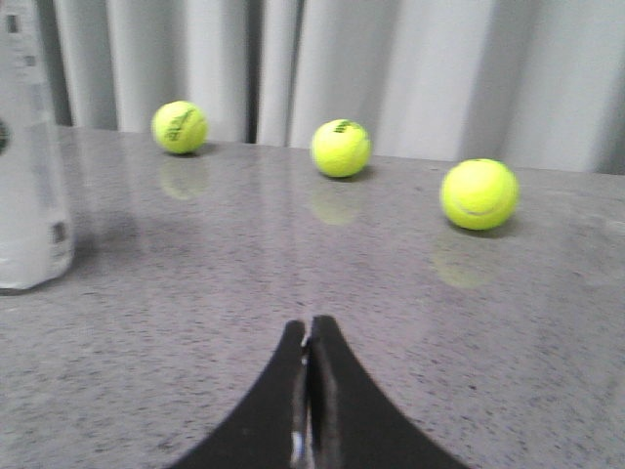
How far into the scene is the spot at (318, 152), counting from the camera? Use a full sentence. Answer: Along the camera's viewing axis, the spot at (318, 152) is 0.548 m out.
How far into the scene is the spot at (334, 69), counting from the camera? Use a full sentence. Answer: Along the camera's viewing axis, the spot at (334, 69) is 0.625 m out.
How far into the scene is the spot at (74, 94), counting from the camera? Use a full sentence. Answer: Along the camera's viewing axis, the spot at (74, 94) is 0.706 m out.
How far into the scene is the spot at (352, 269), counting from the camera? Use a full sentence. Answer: Along the camera's viewing axis, the spot at (352, 269) is 0.384 m out.
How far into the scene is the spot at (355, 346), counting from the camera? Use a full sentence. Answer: Along the camera's viewing axis, the spot at (355, 346) is 0.302 m out.
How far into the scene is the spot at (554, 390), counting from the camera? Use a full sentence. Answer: Along the camera's viewing axis, the spot at (554, 390) is 0.275 m out.
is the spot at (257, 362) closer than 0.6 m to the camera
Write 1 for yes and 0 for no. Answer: 1
